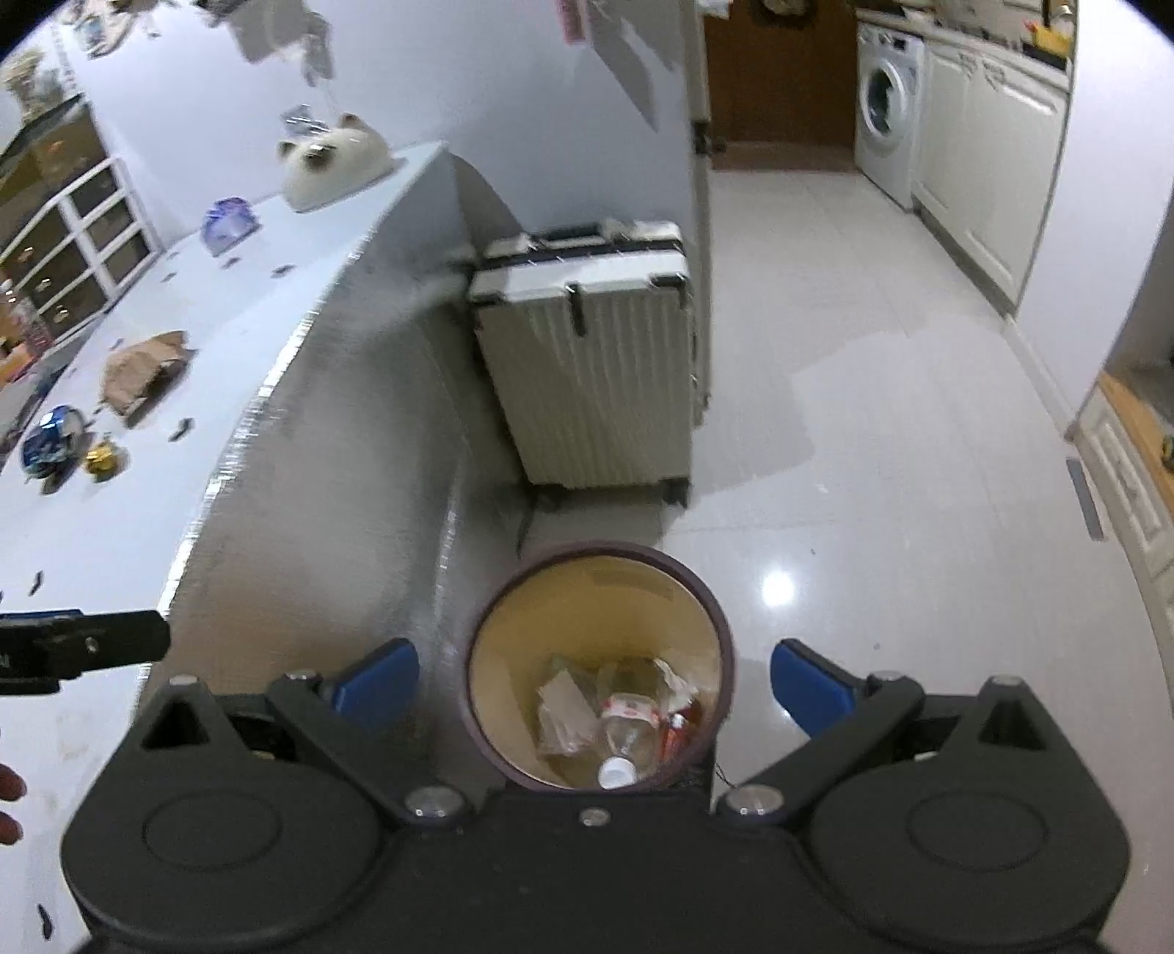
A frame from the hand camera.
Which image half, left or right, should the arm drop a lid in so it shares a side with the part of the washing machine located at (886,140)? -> Right
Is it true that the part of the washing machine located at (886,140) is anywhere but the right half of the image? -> No
